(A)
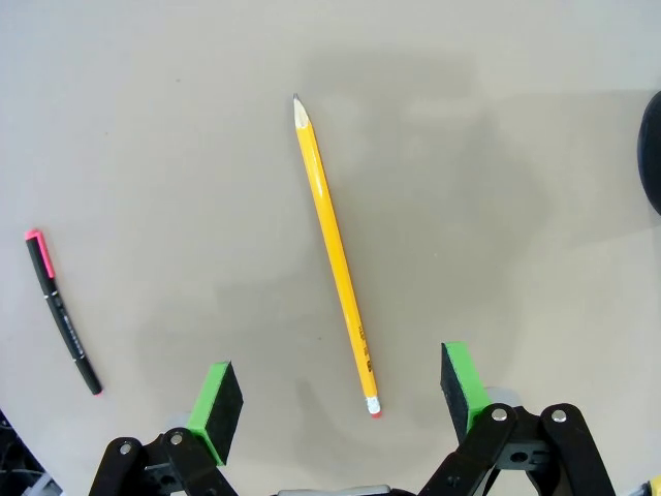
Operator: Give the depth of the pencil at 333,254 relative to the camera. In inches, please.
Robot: about 7.2 in
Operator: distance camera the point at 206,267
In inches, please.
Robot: about 7.9 in
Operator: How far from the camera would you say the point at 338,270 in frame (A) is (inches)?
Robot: about 7.3 in
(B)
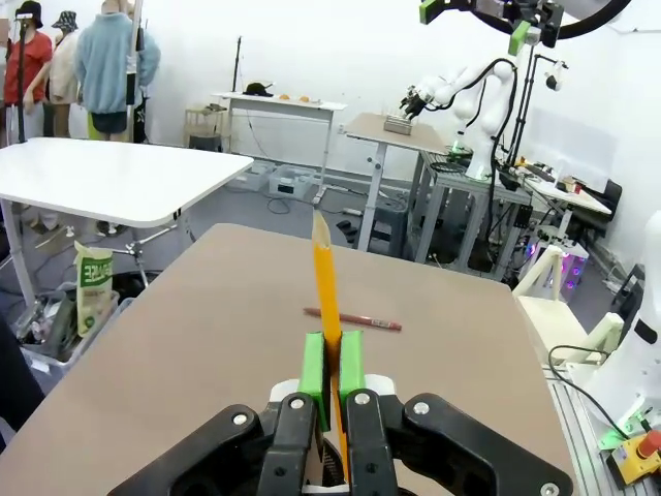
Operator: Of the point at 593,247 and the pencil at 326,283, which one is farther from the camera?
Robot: the point at 593,247
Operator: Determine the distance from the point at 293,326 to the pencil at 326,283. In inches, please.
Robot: about 14.7 in
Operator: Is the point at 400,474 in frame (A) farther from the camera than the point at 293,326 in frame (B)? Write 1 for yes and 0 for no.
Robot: 0
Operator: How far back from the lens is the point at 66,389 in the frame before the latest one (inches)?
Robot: about 10.1 in
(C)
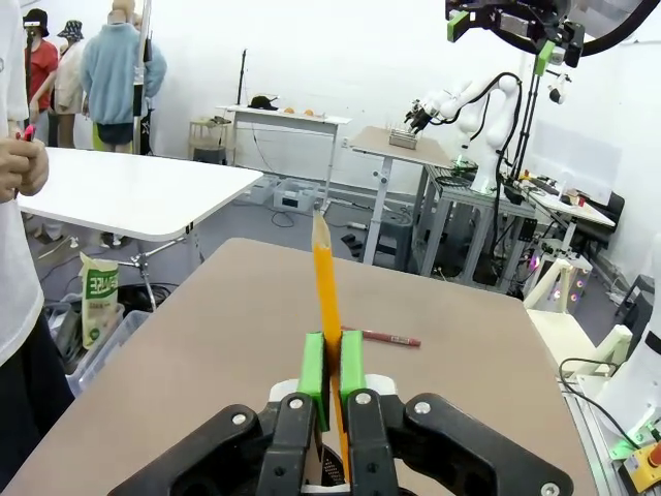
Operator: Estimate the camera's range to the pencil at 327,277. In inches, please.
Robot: about 5.4 in
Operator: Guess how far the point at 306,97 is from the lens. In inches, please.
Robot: about 149.3 in
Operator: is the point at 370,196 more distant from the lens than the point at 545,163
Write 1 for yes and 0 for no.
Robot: 1
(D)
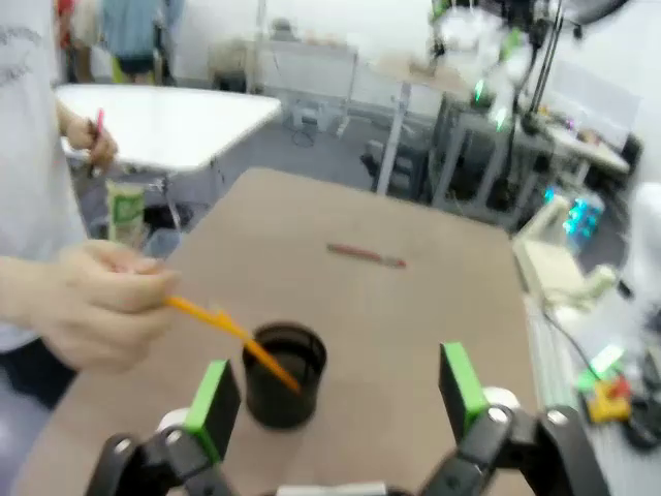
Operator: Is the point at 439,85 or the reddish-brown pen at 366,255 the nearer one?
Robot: the reddish-brown pen at 366,255
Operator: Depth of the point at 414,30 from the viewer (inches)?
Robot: about 132.0 in
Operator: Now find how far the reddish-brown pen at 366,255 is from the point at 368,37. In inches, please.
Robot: about 144.9 in
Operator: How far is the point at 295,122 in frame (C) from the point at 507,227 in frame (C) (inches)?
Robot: about 86.7 in
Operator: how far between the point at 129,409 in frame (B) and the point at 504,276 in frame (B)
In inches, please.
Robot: about 101.7 in
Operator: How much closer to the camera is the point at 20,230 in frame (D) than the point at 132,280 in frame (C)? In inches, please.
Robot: 65.9 in
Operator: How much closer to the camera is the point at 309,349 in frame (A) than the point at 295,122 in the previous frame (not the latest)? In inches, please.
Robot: 129.9 in
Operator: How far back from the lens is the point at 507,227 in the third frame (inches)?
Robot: about 100.1 in
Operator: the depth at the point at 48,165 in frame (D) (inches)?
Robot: about 17.6 in
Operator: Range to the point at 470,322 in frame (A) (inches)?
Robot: about 7.6 in
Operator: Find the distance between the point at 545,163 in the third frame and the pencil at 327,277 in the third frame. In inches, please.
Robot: about 103.9 in
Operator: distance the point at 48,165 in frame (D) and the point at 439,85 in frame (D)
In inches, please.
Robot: about 83.6 in
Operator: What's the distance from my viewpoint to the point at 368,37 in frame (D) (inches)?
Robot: about 137.6 in
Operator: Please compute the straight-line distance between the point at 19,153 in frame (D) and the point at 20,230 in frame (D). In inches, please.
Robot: about 4.3 in
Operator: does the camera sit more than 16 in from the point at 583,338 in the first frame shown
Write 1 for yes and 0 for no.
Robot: 0
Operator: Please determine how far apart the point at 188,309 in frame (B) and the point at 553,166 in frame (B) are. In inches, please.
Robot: about 98.2 in
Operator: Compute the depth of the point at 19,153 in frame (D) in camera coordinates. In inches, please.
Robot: about 14.6 in
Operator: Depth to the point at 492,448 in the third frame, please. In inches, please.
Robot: about 3.2 in
